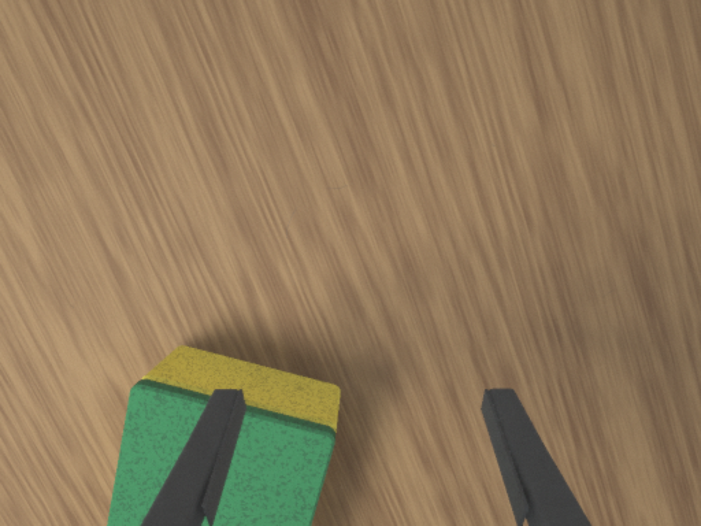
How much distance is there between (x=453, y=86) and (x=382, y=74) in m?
0.028

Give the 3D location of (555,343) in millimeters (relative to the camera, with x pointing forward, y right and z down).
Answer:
(176, 87, 34)

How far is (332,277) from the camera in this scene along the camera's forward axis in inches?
6.83

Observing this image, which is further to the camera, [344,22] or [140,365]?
[140,365]

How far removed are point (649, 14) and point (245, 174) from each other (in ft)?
0.532

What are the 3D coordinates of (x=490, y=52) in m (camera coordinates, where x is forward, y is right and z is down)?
(0.155, 0.053, -0.079)

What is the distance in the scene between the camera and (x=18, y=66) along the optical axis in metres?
0.161

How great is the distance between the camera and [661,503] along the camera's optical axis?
0.620ft

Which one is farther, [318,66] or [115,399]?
[115,399]

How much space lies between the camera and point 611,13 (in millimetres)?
151

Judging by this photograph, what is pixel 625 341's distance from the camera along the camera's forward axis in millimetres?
175

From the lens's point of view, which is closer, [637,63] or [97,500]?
[637,63]

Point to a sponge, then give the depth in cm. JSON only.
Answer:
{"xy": [264, 451], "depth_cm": 14.7}

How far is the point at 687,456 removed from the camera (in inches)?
7.25

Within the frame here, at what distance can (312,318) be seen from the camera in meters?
0.177

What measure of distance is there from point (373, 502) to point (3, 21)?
0.253 m

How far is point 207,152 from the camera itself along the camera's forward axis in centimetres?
16.5

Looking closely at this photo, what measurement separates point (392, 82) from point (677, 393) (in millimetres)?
179
